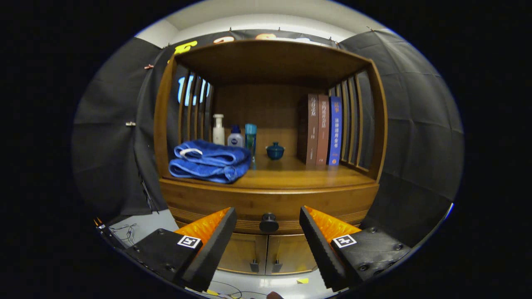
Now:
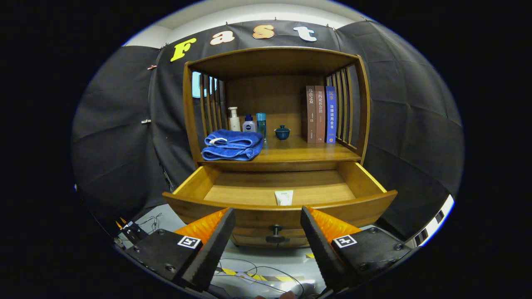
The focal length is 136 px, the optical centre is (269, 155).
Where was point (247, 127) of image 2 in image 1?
[233, 141]
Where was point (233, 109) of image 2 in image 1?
[219, 117]
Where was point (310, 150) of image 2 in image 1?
[309, 173]
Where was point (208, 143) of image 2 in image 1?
[177, 153]
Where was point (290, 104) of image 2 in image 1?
[286, 119]
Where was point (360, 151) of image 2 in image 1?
[374, 173]
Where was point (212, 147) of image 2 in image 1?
[181, 160]
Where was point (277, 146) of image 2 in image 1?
[268, 167]
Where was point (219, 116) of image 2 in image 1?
[201, 126]
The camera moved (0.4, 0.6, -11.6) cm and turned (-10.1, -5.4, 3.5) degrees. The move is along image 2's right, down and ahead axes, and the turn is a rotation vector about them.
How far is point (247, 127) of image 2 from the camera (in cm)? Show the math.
Match in image 1: (233, 141)
Lens distortion: small
Corrected for the turn = (233, 141) rotated by (10.1, 5.4, -3.5) degrees = (244, 119)
Shift in y = 119 − 127 = -8 px, too small to triangulate
Depth ≈ 59.1 cm
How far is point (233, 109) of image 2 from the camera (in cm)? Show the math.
Match in image 1: (219, 117)
Lens distortion: too large to triangulate
Depth ≈ 54.4 cm
